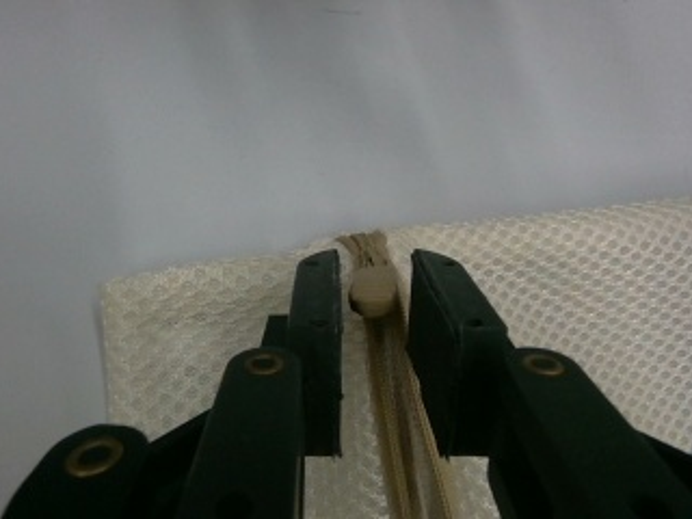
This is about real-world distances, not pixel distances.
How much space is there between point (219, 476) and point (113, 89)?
0.397 feet

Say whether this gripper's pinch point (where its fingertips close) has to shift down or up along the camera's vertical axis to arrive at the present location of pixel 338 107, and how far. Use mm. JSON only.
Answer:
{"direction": "up", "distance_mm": 56}

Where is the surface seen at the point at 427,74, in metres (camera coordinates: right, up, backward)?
(0.029, 0.066, -0.168)

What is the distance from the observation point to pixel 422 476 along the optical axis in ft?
0.424

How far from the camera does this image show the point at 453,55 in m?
0.174

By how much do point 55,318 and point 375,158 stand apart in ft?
0.333

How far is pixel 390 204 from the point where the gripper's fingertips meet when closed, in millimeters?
45

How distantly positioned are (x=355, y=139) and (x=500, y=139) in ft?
0.185

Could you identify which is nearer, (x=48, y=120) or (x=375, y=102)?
(x=48, y=120)

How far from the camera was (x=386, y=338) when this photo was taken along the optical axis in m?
0.125

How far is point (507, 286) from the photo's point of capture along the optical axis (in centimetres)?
16.3

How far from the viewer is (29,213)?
0.389ft

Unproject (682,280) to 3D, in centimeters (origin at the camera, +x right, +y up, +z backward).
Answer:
(12.4, -0.8, -17.5)

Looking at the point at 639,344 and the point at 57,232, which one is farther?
the point at 639,344

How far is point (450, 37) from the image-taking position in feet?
0.576

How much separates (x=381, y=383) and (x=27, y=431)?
87mm

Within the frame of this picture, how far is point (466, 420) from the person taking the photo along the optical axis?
76mm

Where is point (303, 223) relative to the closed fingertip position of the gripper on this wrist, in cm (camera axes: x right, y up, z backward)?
(-1.9, 1.7, -2.7)

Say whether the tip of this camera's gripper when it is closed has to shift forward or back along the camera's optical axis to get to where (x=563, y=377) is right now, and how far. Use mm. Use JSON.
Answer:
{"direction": "back", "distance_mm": 43}

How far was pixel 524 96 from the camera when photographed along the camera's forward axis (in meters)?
0.181

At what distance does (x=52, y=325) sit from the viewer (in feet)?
0.377

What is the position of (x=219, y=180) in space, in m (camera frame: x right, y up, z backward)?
(-0.037, 0.023, -0.135)

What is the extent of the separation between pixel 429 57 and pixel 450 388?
0.133 metres

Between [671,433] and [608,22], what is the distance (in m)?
0.172

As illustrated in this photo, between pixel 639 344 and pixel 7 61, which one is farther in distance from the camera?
pixel 639 344
